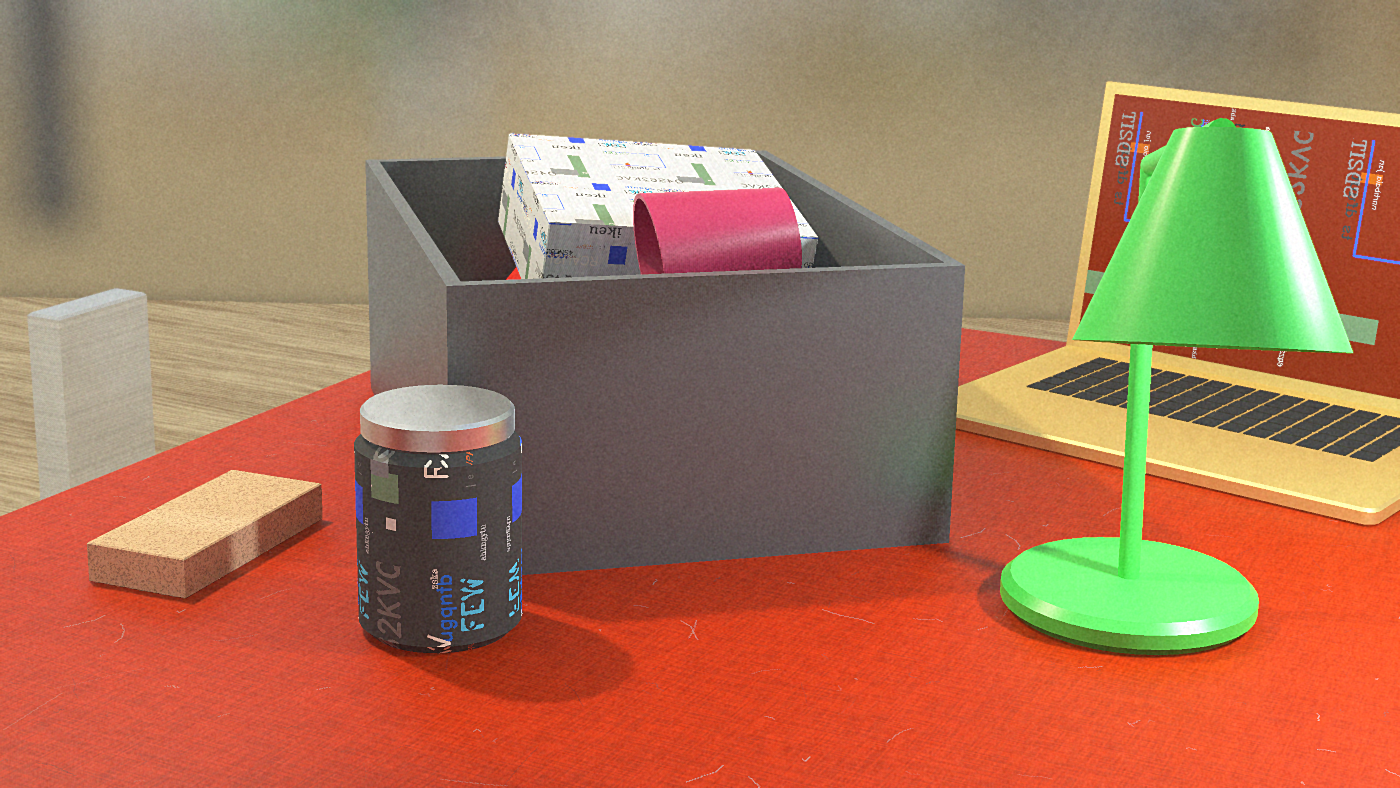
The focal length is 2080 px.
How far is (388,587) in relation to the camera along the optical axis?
41.75 inches

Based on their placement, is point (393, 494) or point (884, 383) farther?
point (884, 383)

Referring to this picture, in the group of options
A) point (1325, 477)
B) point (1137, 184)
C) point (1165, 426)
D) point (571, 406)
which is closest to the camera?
point (571, 406)

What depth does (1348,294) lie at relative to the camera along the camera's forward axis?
1512mm

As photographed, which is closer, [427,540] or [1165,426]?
[427,540]

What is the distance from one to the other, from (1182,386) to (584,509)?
1.842 ft

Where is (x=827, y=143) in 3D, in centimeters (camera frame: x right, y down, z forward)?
(30.0, -59.0, 489.4)

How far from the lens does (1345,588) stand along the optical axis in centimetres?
118.6

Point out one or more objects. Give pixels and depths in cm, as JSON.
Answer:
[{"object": "box", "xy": [204, 533], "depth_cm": 116.6}, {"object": "laptop", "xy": [1236, 398], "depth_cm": 151.4}]

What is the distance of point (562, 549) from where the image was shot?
46.51 inches

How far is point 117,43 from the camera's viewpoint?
15.869 ft

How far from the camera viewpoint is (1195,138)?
85.6 cm

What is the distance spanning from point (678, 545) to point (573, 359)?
13.0cm

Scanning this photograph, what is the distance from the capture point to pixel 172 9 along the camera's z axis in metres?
4.814

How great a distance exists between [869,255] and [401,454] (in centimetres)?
40.4

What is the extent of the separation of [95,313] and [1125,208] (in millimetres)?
1818

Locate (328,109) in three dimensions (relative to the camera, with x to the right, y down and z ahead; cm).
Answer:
(-87.2, -66.8, 487.7)

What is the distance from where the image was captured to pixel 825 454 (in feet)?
3.963
